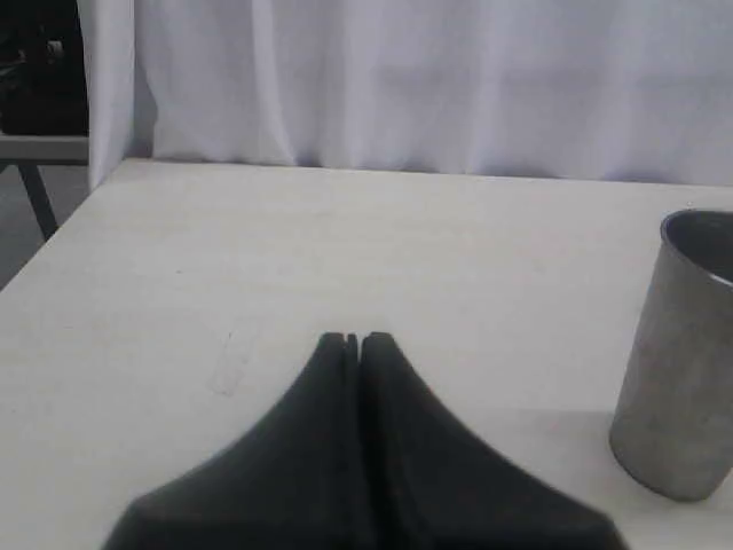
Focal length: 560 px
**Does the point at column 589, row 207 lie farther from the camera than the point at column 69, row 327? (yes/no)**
Yes.

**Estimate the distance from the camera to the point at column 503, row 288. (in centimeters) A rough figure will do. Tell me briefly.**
It's roughly 48 cm from the lens.

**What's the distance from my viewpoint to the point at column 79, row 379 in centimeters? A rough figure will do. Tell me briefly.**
That's 37 cm.

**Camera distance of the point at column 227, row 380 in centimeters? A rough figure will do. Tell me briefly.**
Its depth is about 38 cm.

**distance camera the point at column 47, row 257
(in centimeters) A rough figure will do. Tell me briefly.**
Around 49 cm.

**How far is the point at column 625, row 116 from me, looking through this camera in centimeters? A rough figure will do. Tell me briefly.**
Estimated at 65 cm.

